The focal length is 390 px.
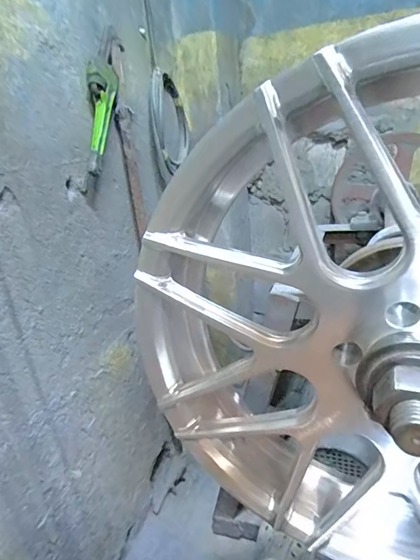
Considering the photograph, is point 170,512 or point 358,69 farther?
point 170,512

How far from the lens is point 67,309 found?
0.683 meters

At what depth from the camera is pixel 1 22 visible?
1.720 ft

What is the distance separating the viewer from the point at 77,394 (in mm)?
717

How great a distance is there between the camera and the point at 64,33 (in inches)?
24.45

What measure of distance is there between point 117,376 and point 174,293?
48.5cm

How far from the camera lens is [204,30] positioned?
91.2 centimetres

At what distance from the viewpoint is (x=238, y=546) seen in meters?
0.889

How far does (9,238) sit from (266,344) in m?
0.404

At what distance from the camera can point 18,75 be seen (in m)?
0.554

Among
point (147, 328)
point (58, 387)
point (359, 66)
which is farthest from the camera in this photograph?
point (58, 387)

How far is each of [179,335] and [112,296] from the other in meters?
0.370

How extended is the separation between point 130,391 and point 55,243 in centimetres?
38.3

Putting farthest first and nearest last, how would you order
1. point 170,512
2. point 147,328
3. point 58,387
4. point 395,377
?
point 170,512
point 58,387
point 147,328
point 395,377

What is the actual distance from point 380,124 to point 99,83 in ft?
2.333

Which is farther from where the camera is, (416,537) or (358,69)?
(416,537)

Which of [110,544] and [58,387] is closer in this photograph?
[58,387]

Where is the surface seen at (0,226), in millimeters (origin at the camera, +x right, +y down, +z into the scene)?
(-293, -74, 551)

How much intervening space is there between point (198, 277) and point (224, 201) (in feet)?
0.328

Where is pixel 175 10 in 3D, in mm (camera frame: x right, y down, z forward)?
(-79, -620, 908)

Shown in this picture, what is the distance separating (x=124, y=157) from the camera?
782mm

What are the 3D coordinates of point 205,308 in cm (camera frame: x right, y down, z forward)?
(-0.4, 2.9, 39.9)

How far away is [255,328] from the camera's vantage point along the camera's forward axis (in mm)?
397
